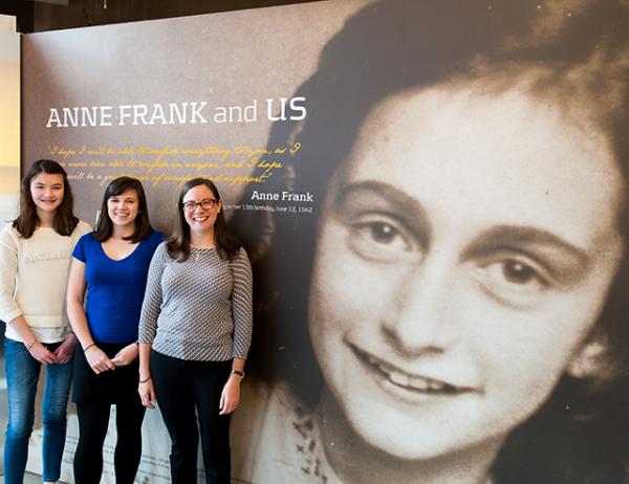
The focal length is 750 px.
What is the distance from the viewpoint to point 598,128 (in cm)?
228

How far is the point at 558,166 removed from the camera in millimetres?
2334

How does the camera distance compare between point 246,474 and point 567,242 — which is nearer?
point 567,242

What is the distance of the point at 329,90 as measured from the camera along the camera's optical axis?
270cm

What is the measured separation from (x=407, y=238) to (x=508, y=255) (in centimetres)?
36

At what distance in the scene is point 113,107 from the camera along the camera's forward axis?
3189 mm

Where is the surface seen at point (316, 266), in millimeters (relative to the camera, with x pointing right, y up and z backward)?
(6, -92, -2799)

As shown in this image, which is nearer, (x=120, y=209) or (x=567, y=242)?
(x=567, y=242)

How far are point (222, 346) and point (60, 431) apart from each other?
881 millimetres

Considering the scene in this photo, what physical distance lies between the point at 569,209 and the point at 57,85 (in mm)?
2255

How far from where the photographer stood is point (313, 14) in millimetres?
2713

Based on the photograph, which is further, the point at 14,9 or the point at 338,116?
the point at 14,9

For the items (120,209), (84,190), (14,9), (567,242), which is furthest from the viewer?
(14,9)

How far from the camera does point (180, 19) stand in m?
2.99

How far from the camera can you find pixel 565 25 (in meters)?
2.30

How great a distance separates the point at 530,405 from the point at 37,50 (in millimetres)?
2570

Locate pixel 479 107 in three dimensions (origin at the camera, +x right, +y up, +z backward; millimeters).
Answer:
(536, 437, -2441)

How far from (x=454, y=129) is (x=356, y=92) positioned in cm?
39

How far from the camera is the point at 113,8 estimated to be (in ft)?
16.4

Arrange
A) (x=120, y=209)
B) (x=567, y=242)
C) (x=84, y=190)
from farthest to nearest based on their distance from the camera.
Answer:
(x=84, y=190)
(x=120, y=209)
(x=567, y=242)

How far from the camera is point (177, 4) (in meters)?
4.77

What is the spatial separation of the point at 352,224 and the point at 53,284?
1.19 m

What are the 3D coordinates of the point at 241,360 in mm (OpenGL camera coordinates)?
(-264, -431, -2725)
